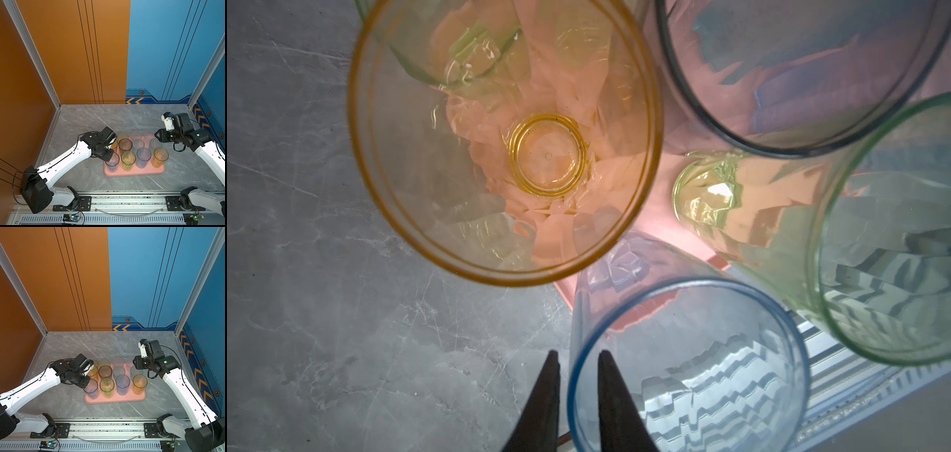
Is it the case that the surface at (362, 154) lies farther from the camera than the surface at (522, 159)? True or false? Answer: False
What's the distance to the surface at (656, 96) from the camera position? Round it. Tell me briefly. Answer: The surface at (656, 96) sits about 7 cm away.
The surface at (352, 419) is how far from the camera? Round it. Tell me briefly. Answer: It's roughly 24 cm from the lens.
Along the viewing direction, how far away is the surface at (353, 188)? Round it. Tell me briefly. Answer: Approximately 21 cm.
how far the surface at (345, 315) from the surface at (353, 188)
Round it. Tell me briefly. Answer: It comes to 11 cm.
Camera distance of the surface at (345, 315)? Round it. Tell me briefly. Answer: Roughly 22 cm from the viewpoint.
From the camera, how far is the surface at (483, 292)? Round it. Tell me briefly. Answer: Roughly 23 cm from the viewpoint.
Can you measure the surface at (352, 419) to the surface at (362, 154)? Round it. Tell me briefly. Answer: roughly 30 cm
